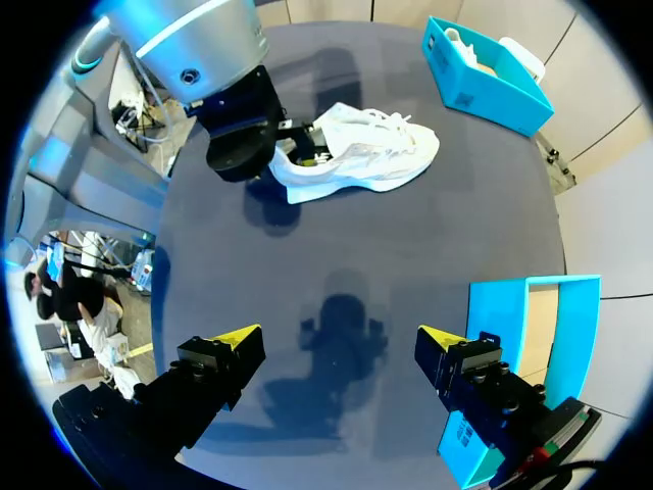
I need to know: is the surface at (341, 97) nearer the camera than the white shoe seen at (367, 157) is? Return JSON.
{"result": false}
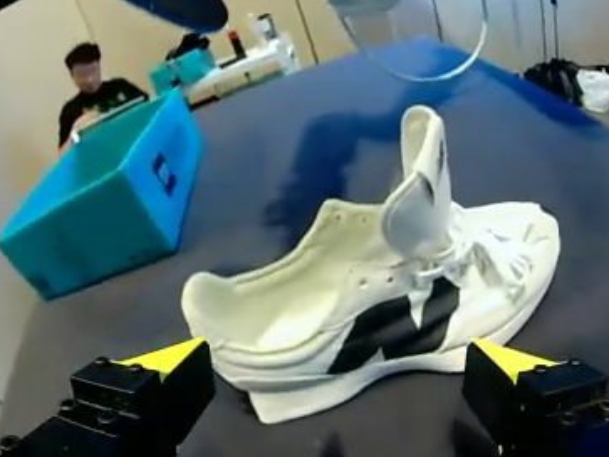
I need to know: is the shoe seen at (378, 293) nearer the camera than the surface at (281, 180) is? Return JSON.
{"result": true}
